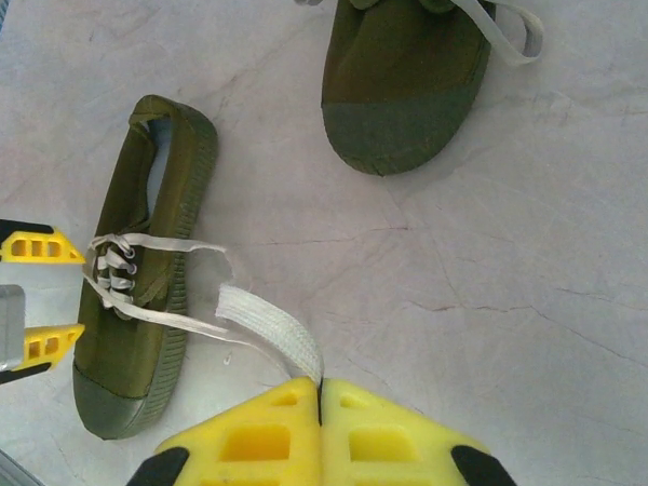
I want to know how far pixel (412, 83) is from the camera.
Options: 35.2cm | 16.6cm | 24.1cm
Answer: 24.1cm
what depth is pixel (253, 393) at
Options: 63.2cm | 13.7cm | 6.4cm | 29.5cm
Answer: 29.5cm
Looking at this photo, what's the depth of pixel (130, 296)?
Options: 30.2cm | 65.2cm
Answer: 30.2cm
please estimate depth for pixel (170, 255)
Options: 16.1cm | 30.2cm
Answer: 30.2cm
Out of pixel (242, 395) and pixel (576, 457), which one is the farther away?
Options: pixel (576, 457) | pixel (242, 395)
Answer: pixel (242, 395)
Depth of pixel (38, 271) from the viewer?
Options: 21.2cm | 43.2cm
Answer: 43.2cm
